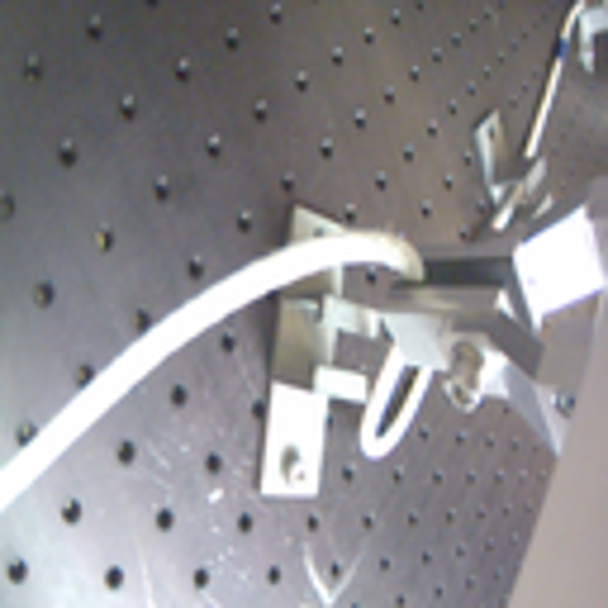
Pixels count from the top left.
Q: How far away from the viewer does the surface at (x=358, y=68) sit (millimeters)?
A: The surface at (x=358, y=68) has a depth from the camera of 229 millimeters.
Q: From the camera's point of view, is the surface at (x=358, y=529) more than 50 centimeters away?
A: no
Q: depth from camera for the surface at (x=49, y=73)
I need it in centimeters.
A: The camera sees the surface at (x=49, y=73) at a depth of 14.5 centimeters.
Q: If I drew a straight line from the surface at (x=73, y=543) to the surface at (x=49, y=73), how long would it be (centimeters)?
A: The surface at (x=73, y=543) and the surface at (x=49, y=73) are 11.8 centimeters apart.
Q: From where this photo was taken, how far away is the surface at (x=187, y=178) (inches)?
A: The range from the camera to the surface at (x=187, y=178) is 7.0 inches.
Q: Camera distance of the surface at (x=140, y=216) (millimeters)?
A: Looking through the camera, the surface at (x=140, y=216) is about 166 millimeters away.
